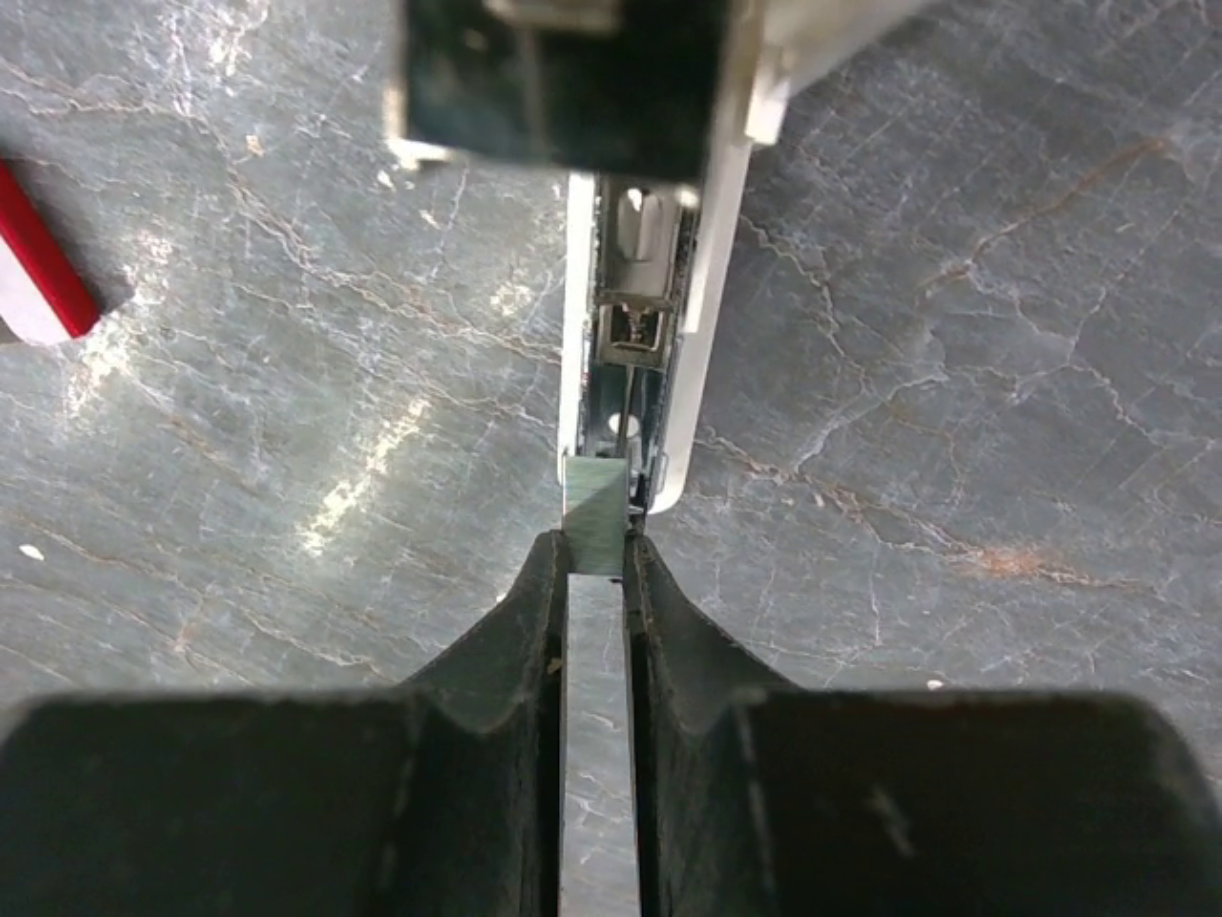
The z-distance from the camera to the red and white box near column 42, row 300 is 6.3 inches.
